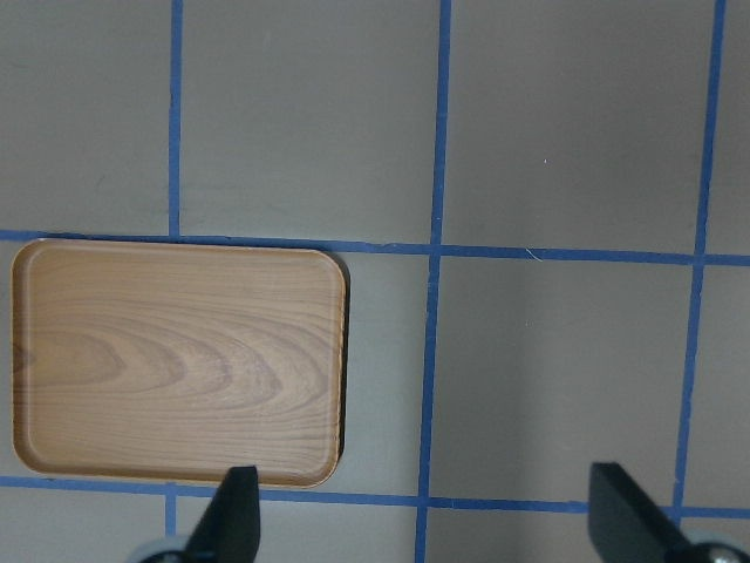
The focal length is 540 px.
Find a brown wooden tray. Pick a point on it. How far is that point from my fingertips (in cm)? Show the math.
Where the fingertips would meet: pixel (420, 478), depth ~ 16.0 cm
Brown wooden tray: pixel (176, 365), depth ~ 51.4 cm
Ahead = object depth - fingertip depth = 51.4 - 16.0 = 35.4 cm
Right of the fingertips ~ -20.3 cm
Down from the fingertips ~ 2.0 cm
Straight-line distance = sqrt(ahead**2 + right**2 + down**2) = sqrt(35.4**2 + (-20.3)**2 + 2.0**2) = 40.9 cm
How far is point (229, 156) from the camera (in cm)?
50.1
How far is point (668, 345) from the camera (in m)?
0.506
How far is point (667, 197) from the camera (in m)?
0.496
